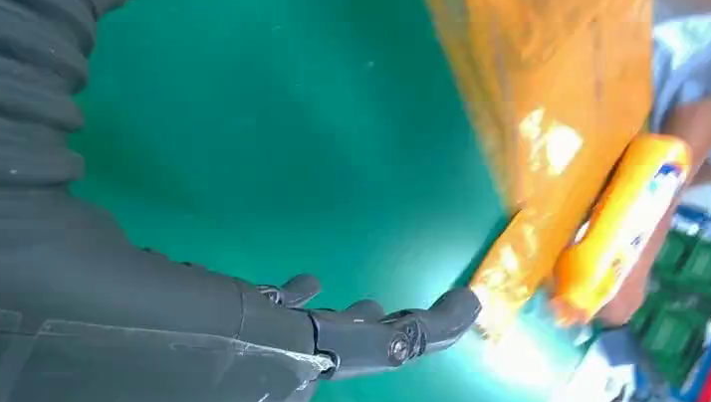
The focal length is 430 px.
Distance of the surface at <265, 62> from camera < 47 centimeters?
yep
Next, the distance between the surface at <95, 83> and the surface at <523, 106>.
35.0 centimeters
What is the depth value of the surface at <530, 11>?
36.9 centimeters
